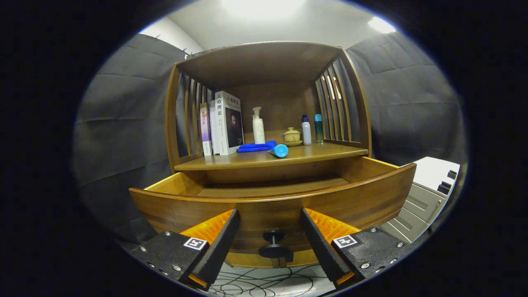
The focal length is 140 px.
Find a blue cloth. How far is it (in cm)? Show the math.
Position in the image: (265, 147)
Edges: (237, 149), (276, 144)
Span in the image = √((276 - 237)² + (149 - 144)²) = 39 px
Actual span ≈ 14.9 cm
Distance = focal length · actual span / span in the image = 140 · 14.9 / 39 = 53.5 cm
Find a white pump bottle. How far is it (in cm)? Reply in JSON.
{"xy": [257, 121], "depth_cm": 53.1}
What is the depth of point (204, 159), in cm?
42.2
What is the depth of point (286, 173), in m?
0.459
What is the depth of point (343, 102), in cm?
36.5
